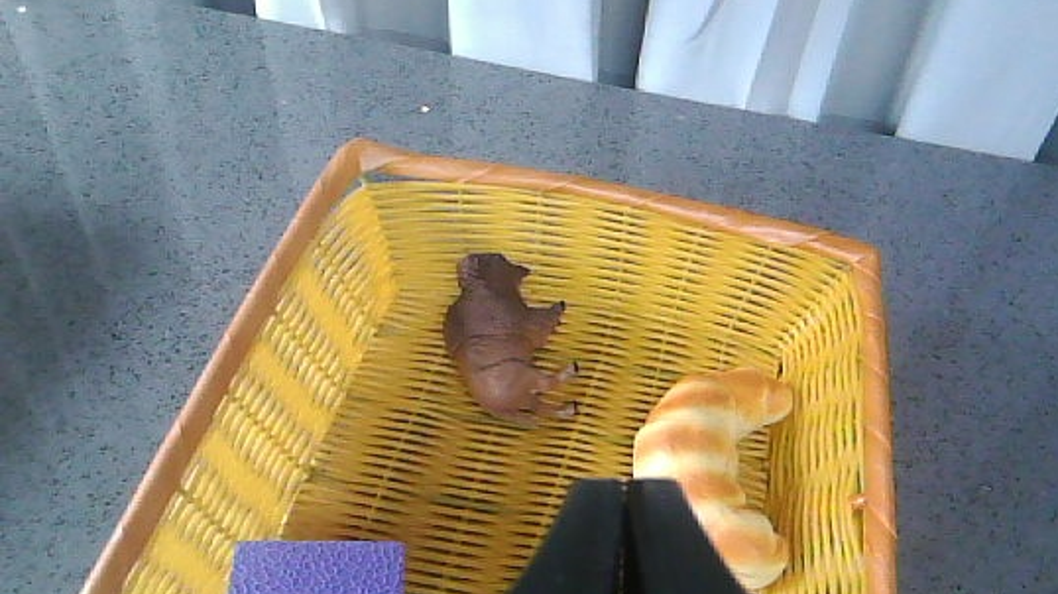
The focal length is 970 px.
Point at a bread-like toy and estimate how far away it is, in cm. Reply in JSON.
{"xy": [693, 429], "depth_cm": 44.2}
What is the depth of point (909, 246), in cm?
60.4
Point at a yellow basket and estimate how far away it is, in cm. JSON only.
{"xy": [329, 423], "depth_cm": 45.8}
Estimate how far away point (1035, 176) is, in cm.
66.3
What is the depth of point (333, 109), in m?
0.625
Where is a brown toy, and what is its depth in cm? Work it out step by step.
Pixel: (496, 335)
Edge pixels: (489, 254), (526, 423)
Size in the image = sqrt((526 - 489)^2 + (423 - 254)^2) = 173 px
Physical size ≈ 8.8 cm
Distance from the camera = focal length * physical size / size in the image = 970 * 8.8 / 173 = 49.3 cm
